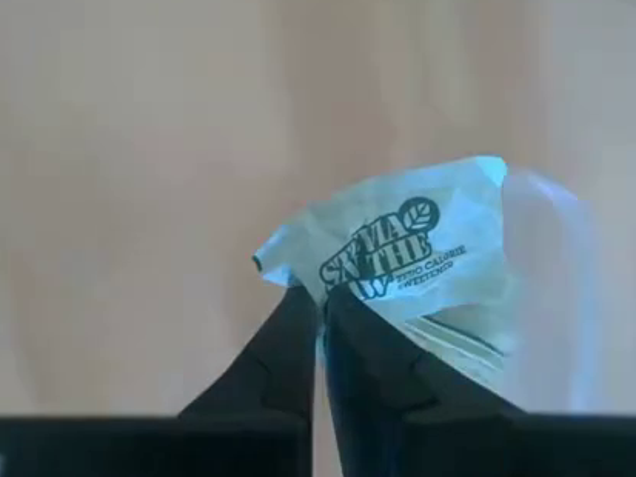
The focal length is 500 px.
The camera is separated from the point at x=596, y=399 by 33cm.
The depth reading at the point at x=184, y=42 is 21cm.
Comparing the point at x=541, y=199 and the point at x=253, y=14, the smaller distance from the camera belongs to the point at x=253, y=14.
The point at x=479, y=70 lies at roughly 27cm from the camera.
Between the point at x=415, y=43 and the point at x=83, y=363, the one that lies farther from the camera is the point at x=415, y=43.
